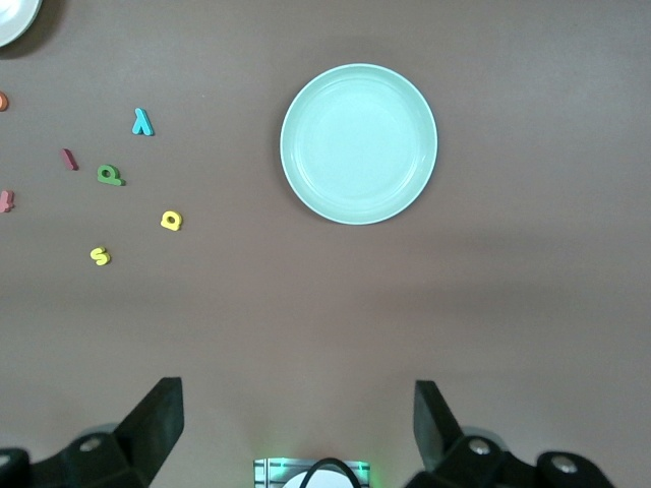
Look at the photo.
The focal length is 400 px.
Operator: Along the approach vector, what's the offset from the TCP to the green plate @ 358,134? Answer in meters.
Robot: 0.371 meters
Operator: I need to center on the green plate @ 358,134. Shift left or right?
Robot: right
